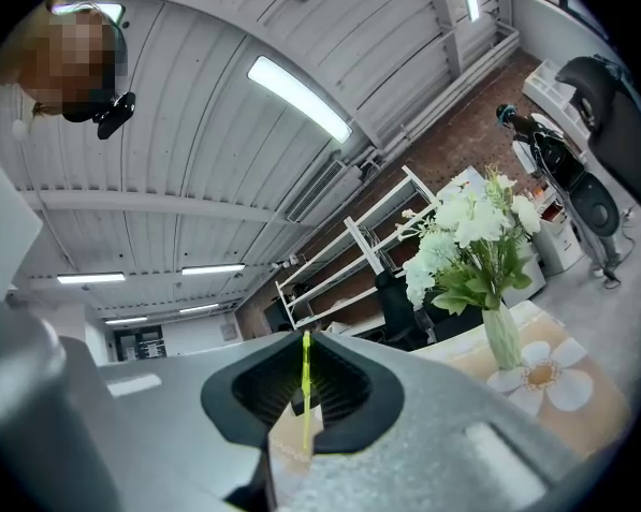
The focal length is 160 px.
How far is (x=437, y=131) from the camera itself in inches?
72.34

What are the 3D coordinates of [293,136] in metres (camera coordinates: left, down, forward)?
(0.305, -1.436, 1.660)

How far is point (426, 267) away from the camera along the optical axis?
0.225 meters

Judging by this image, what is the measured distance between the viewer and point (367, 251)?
2005mm

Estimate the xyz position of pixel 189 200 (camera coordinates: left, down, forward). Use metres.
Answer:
(1.630, -0.698, 1.600)

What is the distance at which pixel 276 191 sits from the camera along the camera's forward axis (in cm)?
233.6

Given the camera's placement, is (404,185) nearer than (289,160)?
Yes

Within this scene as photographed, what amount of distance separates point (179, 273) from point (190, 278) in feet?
1.300

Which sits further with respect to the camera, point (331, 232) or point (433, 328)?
point (331, 232)

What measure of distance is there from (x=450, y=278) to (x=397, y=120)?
2.999 meters

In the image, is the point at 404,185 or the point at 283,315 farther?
the point at 283,315

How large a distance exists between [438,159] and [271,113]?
2358 mm

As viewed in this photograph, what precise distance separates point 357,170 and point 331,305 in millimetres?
2422

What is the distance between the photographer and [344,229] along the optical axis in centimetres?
296.0

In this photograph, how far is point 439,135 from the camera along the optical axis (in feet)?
6.019

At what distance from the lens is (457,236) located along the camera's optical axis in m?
0.184

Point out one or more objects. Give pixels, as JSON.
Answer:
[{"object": "thin yellow-green star stick", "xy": [306, 393]}]

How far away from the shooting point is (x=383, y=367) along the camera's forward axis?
7.9 centimetres
